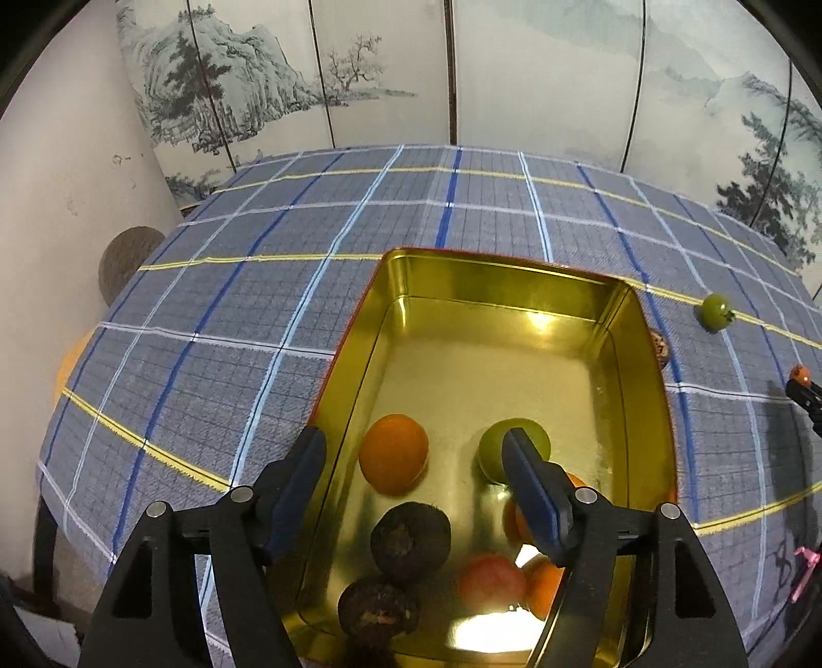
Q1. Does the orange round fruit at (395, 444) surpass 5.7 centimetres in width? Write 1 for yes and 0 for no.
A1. 0

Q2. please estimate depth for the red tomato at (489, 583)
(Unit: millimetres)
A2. 107 millimetres from the camera.

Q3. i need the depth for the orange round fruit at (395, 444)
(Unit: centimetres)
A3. 14.6 centimetres or so.

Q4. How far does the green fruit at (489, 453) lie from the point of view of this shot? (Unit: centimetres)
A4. The depth is 14.7 centimetres.

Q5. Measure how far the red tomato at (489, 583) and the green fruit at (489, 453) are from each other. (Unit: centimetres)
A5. Somewhere around 6.5 centimetres.

